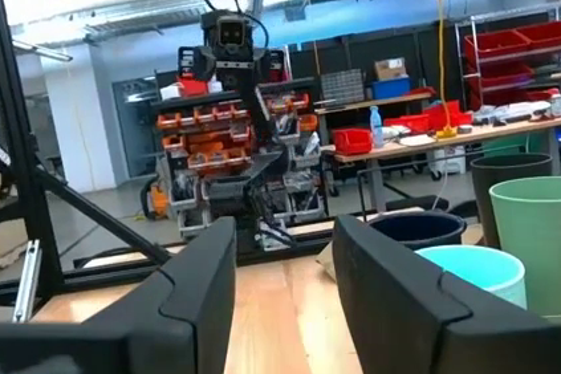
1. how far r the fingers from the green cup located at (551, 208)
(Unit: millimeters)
Around 318 mm, I'd say.
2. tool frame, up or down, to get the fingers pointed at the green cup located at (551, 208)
It's down in the gripper's frame.
